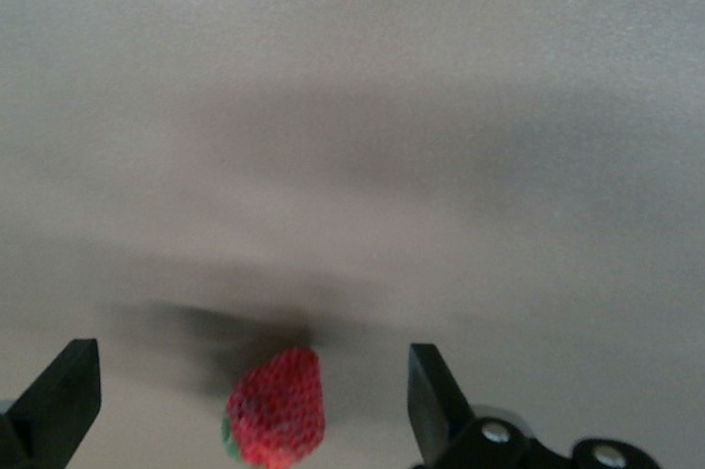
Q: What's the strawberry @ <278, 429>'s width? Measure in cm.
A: 3 centimeters, roughly.
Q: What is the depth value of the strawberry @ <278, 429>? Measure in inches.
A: Close to 6 inches.
